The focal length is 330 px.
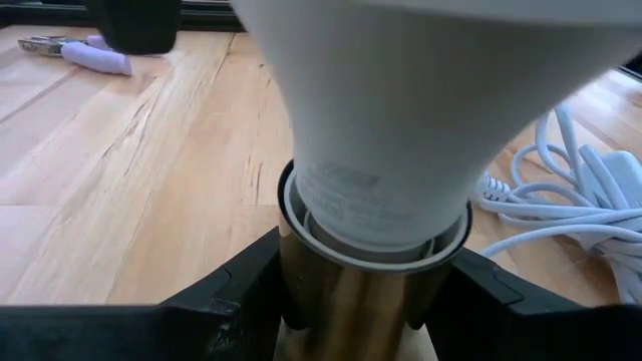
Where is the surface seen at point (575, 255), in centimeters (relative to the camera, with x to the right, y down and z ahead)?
(12.4, 3.5, 15.8)

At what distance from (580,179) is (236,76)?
0.910 ft

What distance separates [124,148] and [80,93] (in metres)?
0.104

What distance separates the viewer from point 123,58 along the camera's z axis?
29.0 cm

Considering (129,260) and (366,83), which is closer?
(366,83)

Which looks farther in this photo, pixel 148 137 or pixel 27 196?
pixel 148 137

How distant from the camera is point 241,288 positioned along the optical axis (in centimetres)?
6.3

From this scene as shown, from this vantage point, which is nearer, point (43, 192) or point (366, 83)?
point (366, 83)

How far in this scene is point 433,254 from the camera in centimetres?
7.0

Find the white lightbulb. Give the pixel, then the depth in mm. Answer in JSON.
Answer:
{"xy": [401, 130], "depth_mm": 47}

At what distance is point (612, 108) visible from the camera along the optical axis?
0.293 m

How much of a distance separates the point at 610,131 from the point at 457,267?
10.95 inches

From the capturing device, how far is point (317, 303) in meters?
0.077

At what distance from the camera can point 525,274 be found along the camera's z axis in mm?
149

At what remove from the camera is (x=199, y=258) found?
148mm

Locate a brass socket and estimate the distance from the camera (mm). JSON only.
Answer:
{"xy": [351, 301], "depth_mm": 72}

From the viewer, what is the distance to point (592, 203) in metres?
0.153

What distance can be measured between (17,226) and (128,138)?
0.083m

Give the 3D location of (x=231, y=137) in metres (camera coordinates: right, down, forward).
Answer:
(-0.064, -0.032, 0.226)
